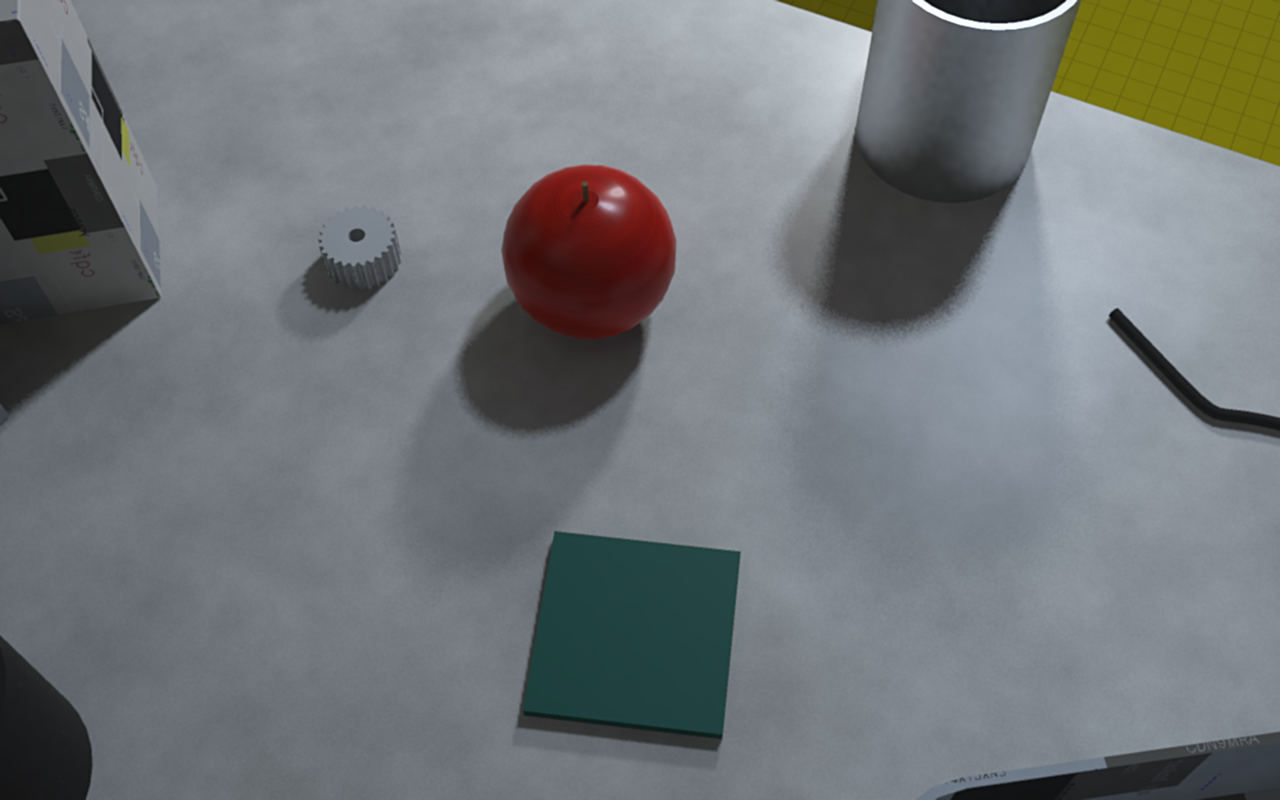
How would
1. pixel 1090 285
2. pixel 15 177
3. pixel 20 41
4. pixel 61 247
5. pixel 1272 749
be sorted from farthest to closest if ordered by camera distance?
1. pixel 1090 285
2. pixel 61 247
3. pixel 15 177
4. pixel 20 41
5. pixel 1272 749

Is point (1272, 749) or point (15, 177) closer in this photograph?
point (1272, 749)

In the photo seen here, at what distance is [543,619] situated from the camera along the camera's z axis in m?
0.542

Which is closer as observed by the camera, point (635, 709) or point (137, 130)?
point (635, 709)

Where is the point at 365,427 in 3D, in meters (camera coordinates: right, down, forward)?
(-0.116, 0.012, 0.595)

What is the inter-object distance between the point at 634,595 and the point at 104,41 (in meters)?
0.410

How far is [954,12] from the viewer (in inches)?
26.04

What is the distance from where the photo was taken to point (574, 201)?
57.0 centimetres

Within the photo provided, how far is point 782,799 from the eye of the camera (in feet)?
1.676

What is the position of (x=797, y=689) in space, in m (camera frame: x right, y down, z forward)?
(0.060, 0.109, 0.533)

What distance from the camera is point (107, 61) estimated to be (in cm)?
70.9

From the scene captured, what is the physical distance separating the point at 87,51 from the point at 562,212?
0.207 metres

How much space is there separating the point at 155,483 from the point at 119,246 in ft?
0.337

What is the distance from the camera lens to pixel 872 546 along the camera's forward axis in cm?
56.4

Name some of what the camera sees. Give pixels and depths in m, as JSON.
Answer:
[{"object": "gear", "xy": [360, 247], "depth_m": 0.622}]

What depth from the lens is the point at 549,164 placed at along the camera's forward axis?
670 millimetres

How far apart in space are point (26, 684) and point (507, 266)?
0.793 feet

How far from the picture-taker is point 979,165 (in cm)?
63.4
